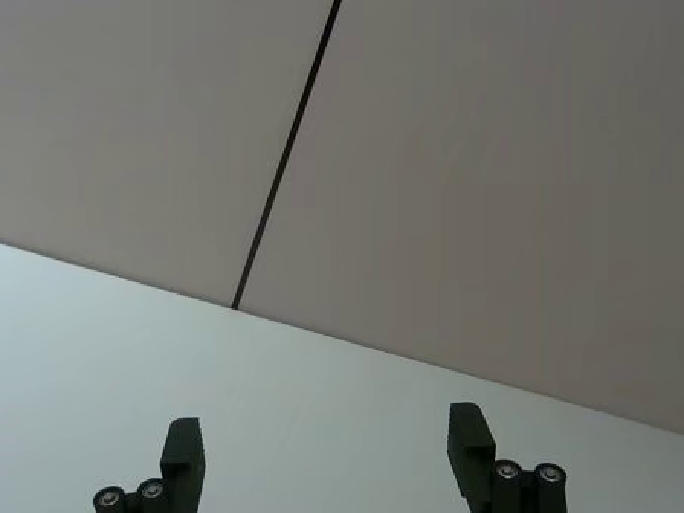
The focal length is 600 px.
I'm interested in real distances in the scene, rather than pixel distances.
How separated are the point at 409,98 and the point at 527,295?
158 millimetres

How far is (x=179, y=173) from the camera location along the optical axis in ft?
1.152

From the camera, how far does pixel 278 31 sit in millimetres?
310

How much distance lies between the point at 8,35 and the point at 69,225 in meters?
0.115

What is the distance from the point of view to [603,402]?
0.455m

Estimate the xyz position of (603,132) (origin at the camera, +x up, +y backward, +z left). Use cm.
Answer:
(7.0, -34.2, -14.6)

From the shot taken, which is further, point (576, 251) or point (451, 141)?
point (576, 251)

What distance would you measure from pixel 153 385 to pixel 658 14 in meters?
0.323

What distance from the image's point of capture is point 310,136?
13.42 inches

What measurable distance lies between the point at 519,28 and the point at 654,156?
11.3cm

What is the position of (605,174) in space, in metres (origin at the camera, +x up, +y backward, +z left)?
(0.048, -0.356, -0.153)

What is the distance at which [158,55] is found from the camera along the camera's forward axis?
314 millimetres

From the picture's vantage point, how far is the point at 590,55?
31.9 centimetres

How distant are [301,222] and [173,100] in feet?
0.340

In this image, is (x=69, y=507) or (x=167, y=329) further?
(x=167, y=329)

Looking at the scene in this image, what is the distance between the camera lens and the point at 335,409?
351 millimetres

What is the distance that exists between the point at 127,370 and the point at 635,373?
0.350 meters

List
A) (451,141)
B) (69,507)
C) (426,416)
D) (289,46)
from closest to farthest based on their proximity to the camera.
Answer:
(69,507), (289,46), (451,141), (426,416)

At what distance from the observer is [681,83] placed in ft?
1.075

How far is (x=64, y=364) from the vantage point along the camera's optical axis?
0.306 metres

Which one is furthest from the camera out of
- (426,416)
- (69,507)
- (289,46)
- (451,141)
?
(426,416)

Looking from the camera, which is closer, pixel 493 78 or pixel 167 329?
pixel 493 78

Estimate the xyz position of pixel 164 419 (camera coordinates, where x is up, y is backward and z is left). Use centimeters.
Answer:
(-8.2, -30.0, 9.0)
